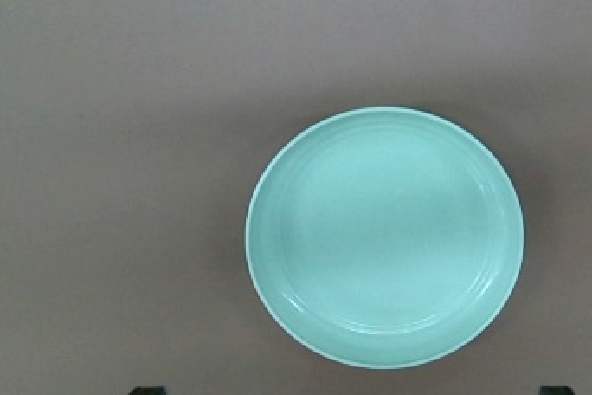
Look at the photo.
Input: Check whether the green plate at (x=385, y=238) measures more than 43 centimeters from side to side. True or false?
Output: false
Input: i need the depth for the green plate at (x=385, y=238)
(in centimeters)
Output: ~49.4 centimeters
